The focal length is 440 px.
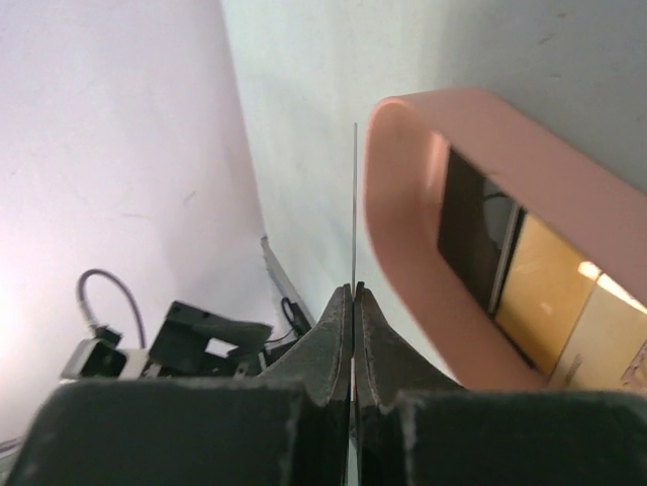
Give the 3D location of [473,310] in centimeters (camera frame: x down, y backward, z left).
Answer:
(3.2, -20.0, -7.1)

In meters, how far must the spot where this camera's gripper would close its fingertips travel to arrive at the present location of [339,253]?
0.290

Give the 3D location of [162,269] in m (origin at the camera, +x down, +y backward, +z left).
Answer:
(0.050, -0.842, 0.300)

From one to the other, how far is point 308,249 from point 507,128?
1.358 ft

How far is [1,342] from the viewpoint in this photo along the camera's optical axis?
2.611ft

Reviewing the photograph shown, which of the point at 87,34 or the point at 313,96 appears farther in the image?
the point at 87,34

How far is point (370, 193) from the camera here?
0.713ft

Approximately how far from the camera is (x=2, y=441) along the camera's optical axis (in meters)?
0.890

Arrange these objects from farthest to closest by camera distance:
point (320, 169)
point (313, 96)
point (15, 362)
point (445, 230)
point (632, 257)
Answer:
point (15, 362), point (320, 169), point (313, 96), point (445, 230), point (632, 257)

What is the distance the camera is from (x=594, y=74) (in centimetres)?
13.0

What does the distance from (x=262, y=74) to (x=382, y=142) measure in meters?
0.384

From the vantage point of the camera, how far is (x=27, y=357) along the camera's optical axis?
2.713 ft

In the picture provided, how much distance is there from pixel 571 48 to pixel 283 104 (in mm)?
376

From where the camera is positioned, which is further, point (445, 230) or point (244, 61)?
point (244, 61)

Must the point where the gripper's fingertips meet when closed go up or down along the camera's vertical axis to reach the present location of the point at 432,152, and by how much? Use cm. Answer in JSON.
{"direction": "up", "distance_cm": 6.1}

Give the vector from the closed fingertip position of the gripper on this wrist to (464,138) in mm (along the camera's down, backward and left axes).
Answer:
(-51, 10, -36)

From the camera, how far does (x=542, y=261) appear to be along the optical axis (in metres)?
0.157

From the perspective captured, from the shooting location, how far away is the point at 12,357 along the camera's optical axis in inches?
32.14

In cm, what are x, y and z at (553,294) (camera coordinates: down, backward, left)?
(1.9, -15.6, -8.6)

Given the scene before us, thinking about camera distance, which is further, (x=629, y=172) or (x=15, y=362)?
(x=15, y=362)

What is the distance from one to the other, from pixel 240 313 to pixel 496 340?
0.811 m

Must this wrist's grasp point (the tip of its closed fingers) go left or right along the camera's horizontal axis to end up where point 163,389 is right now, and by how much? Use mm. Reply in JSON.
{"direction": "left", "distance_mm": 23}

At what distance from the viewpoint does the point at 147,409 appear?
0.108 feet

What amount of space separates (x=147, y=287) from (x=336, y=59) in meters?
0.666

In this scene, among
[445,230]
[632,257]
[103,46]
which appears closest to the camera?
[632,257]

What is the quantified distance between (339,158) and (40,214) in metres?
0.581

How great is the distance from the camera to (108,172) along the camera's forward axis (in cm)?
72.8
